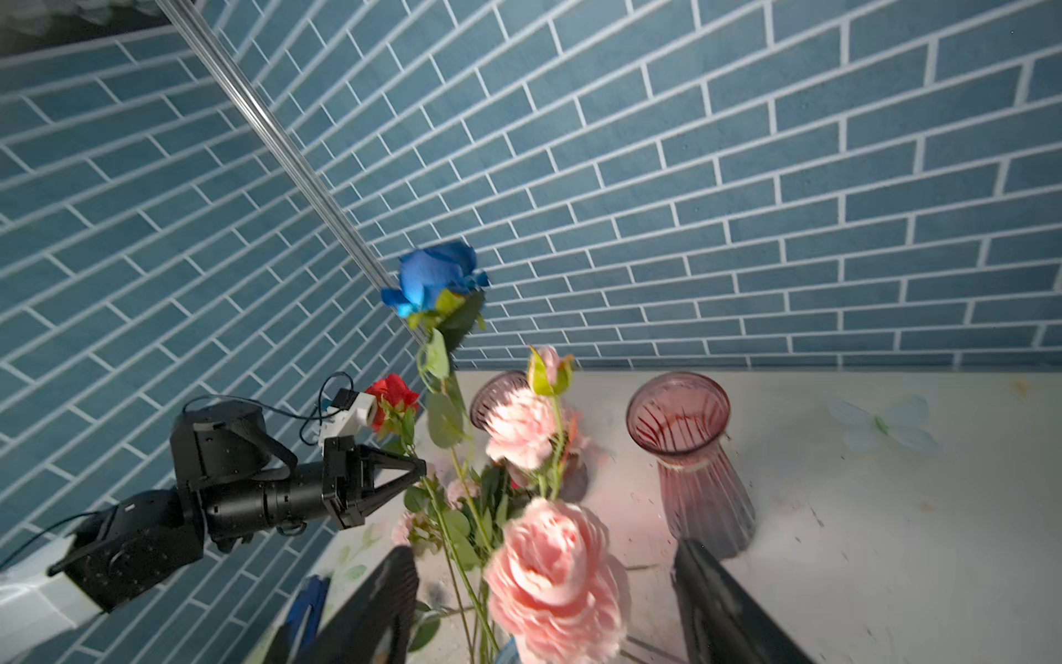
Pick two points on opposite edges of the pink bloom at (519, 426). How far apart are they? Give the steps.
True span ≈ 4.6 cm
Endpoints: (487, 416), (550, 436)
Span in the image = √((550 - 487)² + (436 - 416)²) = 66 px
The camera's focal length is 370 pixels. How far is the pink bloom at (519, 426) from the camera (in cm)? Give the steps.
Distance from the camera = focal length × true span / span in the image = 370 × 4.6 / 66 = 25.8 cm
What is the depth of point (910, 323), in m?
0.51
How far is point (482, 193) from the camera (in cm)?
65.8
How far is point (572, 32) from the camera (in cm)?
44.9
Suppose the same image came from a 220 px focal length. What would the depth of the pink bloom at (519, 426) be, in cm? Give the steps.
Distance from the camera = focal length × true span / span in the image = 220 × 4.6 / 66 = 15.3 cm
